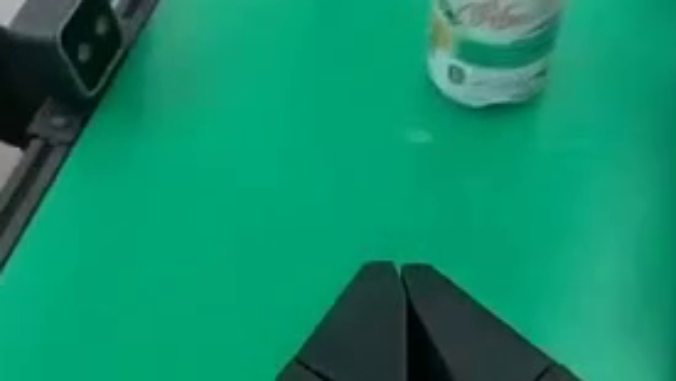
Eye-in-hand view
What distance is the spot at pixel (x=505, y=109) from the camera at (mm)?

roughly 373 millimeters

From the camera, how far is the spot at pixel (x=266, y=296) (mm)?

roughly 329 millimeters

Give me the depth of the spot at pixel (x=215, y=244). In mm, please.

roughly 343 millimeters

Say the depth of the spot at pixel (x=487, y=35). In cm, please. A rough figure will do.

roughly 33 centimeters

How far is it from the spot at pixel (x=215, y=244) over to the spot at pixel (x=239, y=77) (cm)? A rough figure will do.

roughly 9 centimeters

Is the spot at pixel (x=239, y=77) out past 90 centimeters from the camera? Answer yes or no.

no

